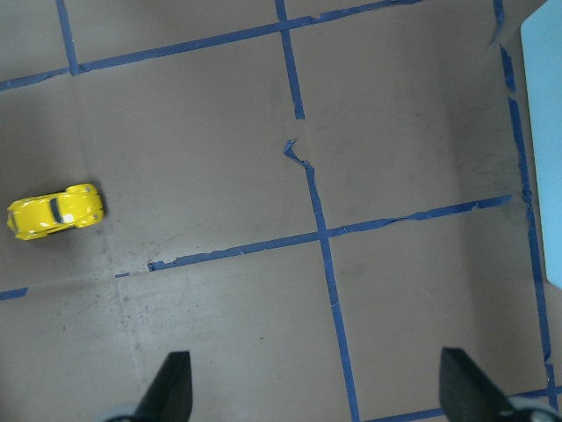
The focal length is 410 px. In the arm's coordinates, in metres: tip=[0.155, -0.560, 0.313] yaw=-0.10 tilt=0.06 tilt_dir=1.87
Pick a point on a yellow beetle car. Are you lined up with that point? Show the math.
Yellow beetle car: pixel (76, 207)
Going straight down, the gripper lands at: (301, 251)
Gap right in the image: about -0.247 m
Gap up in the image: about 0.058 m
Image right, in the arm's axes = (cos(yaw), sin(yaw)) = (cos(-0.10), sin(-0.10)) = (0.995, -0.100)
Image up, in the arm's axes = (-sin(yaw), cos(yaw)) = (0.100, 0.995)
Move = gap right * image right + gap up * image up = -0.247 * (0.995, -0.100) + 0.058 * (0.100, 0.995) = (-0.240, 0.082) m
Goal = tip + move = (0.155, -0.560) + (-0.240, 0.082) = (-0.085, -0.478) m
Length of the move = sqrt((-0.240)^2 + 0.082^2) = 0.254 m
Lined up (within 0.02 m)? 0.254 >= 0.02, so no
